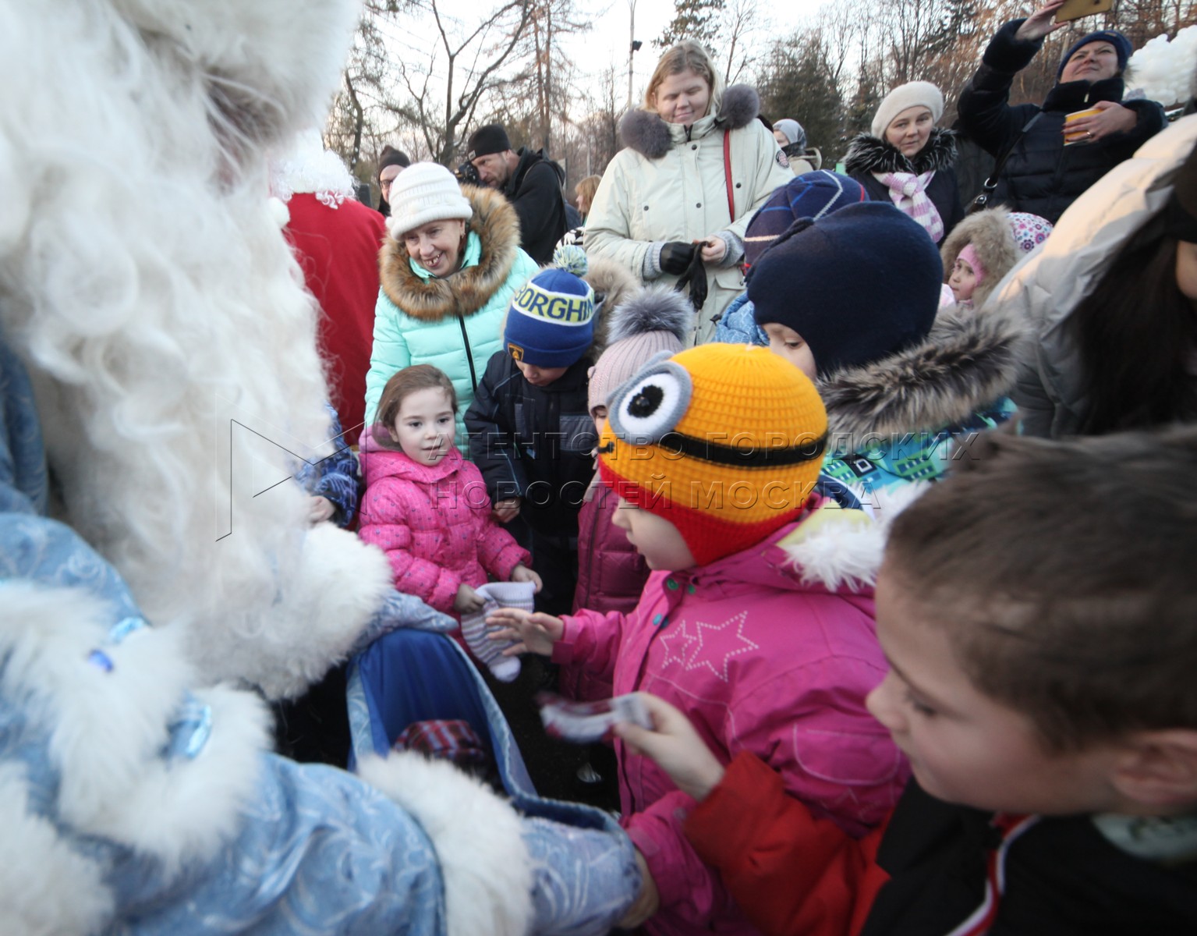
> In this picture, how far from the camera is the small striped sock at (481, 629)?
about 121.5 cm
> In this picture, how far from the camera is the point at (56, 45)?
about 49.8 cm
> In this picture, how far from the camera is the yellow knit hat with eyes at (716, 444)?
about 80.1 cm
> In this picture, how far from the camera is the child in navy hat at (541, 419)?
about 149.9 cm
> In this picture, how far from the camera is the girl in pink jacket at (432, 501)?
about 134.6 cm
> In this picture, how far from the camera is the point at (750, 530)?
about 83.2 cm
